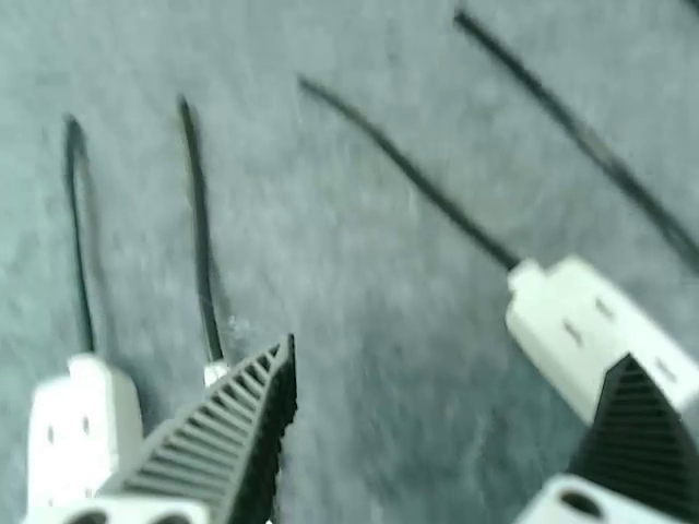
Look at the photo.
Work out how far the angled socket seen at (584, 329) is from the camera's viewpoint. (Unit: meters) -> I'd estimate 0.127 meters.
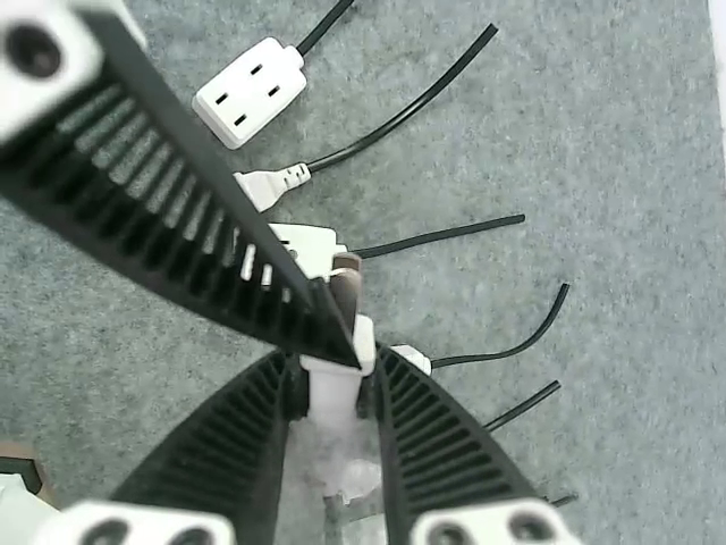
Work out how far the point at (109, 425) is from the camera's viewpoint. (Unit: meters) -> I'd estimate 0.245 meters.
